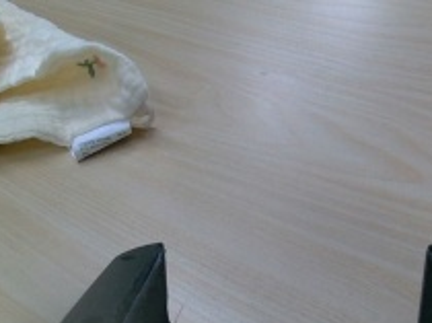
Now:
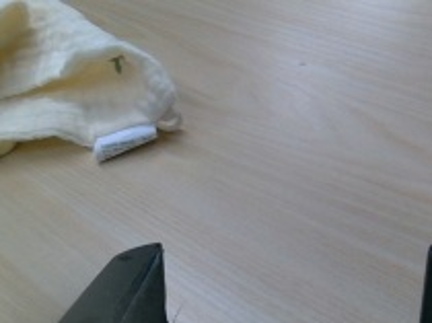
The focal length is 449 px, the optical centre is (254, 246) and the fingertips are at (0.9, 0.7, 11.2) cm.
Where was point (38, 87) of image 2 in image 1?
[14, 88]
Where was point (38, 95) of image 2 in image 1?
[14, 99]
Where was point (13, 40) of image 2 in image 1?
out of view
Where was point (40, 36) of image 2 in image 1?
[15, 44]
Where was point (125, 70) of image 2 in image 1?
[99, 72]
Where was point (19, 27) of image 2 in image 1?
out of view
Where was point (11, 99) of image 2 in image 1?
out of view
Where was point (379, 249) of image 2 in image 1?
[354, 250]
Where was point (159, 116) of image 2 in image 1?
[133, 112]
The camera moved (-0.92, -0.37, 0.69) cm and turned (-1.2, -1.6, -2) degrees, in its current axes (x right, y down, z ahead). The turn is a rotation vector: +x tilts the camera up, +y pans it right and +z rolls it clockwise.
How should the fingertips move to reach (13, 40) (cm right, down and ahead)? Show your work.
Same point in image 1: out of view, so can't triangulate
Depth ≈ 23.1 cm
Right of the camera = (x - centre x) * depth / focal length = (13 - 254) * 23.1 / 449 = -12.4 cm
Down from the camera = (y - centre y) * depth / focal length = (40 - 246) * 23.1 / 449 = -10.6 cm
From the fingertips = (right, down, depth) - fingertips = (-12.4, -10.6, 23.1) - (0.9, 0.7, 11.2) = (-13.3, -11.3, 11.9) cm
Between the fingers? no
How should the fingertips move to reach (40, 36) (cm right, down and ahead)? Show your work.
Same point in image 1: (15, 44)
Lens distortion: small
With the camera's turn undone = (15, 44) rotated by (1.2, 1.6, 2) degrees = (36, 28)
Disparity in y = 28 - 36 = -8 px, too small to triangulate
Depth ≈ 22.8 cm
Right of the camera ≈ -11.0 cm
Down from the camera ≈ -10.8 cm
From the fingertips = (right, down, depth) - fingertips = (-11.0, -10.8, 22.8) - (0.9, 0.7, 11.2) = (-11.9, -11.5, 11.6) cm
Between the fingers? no
